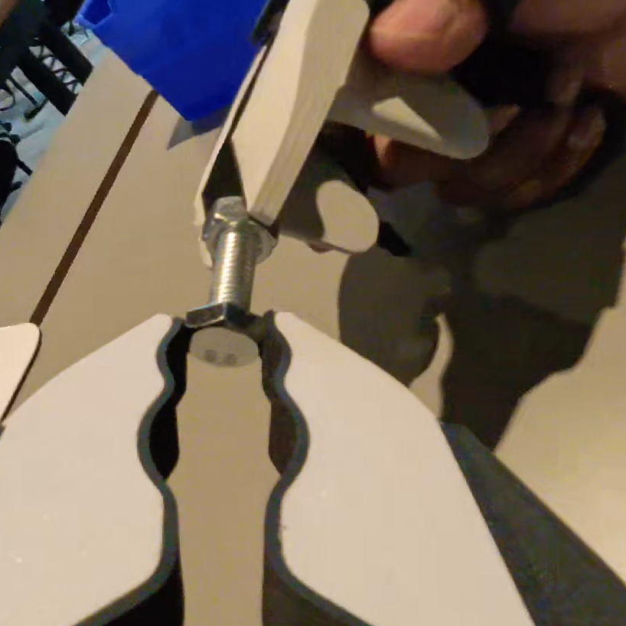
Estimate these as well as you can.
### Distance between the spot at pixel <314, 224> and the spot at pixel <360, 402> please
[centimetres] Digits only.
10.1

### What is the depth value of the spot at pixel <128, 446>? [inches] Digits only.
3.4

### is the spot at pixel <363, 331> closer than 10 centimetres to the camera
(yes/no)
no

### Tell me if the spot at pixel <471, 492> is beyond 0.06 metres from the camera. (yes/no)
yes

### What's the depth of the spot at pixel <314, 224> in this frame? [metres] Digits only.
0.194

